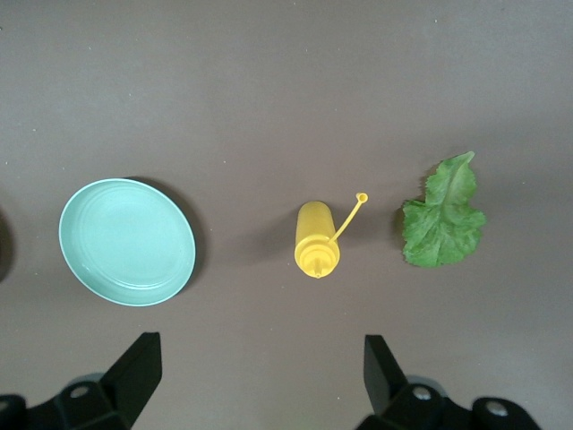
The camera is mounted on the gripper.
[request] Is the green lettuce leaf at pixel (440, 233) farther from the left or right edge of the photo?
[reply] Left.
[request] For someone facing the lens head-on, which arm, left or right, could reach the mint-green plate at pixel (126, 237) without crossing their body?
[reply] Right.
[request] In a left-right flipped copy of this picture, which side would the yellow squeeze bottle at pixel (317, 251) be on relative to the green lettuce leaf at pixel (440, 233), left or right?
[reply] Right.
